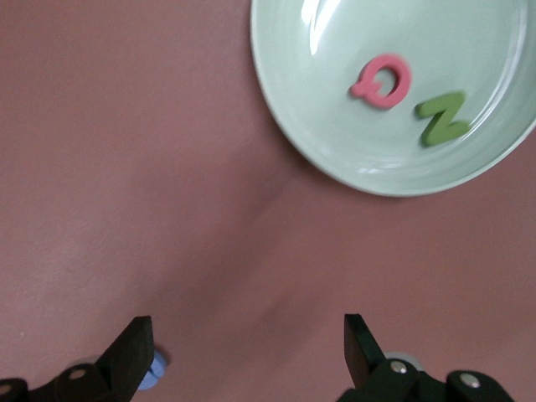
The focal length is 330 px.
Relative to my fingers, the mint green plate @ 473,46 is on my right.
Aiming the end effector at the mint green plate @ 473,46 requires, in the camera image, a move up.
Moving straight along its axis, the tool tip reaches the level of the mint green plate @ 473,46 after 66 millimeters.
